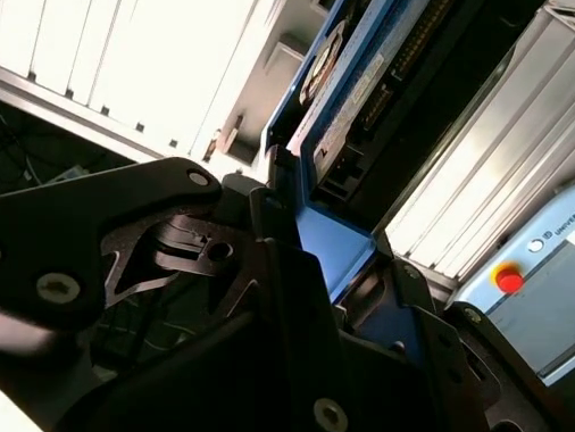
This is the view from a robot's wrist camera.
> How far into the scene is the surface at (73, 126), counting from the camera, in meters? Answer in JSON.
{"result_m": 0.496}
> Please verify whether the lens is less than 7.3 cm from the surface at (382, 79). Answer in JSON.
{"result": false}
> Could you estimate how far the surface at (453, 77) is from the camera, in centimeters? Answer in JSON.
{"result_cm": 11.5}
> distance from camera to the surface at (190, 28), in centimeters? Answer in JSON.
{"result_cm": 44.8}
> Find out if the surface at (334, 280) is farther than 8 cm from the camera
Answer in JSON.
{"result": true}
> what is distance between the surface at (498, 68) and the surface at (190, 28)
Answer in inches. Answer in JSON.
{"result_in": 15.5}
